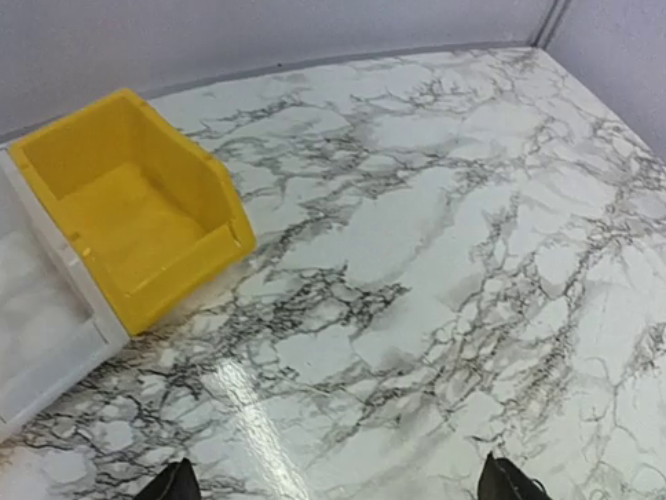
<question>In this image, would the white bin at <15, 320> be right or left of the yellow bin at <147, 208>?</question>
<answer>Left</answer>
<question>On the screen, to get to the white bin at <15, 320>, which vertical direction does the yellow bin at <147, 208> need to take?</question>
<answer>Down</answer>
